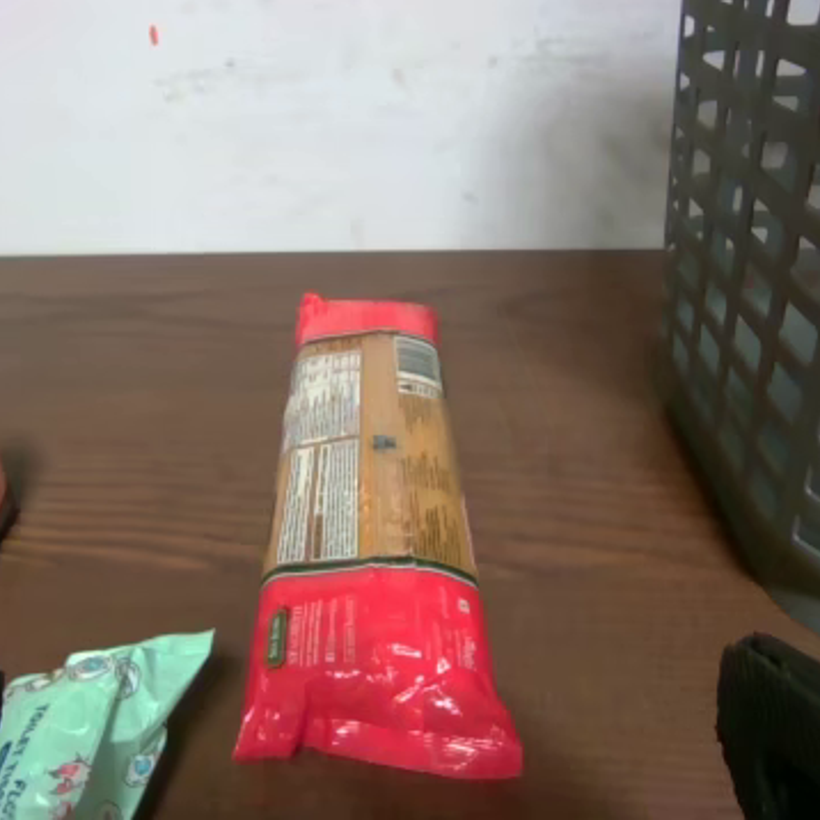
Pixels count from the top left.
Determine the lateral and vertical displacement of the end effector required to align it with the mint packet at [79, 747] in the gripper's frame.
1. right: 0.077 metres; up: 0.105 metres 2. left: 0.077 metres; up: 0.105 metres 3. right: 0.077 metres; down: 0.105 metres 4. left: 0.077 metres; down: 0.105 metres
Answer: 4. left: 0.077 metres; down: 0.105 metres
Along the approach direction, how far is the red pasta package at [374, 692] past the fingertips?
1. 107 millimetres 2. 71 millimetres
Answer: 1. 107 millimetres
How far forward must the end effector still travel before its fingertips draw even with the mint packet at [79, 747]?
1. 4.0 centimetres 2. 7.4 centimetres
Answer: 2. 7.4 centimetres
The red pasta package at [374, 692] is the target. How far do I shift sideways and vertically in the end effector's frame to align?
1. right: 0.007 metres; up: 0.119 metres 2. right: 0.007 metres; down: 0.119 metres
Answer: 2. right: 0.007 metres; down: 0.119 metres
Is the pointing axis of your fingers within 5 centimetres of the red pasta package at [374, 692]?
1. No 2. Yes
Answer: 1. No
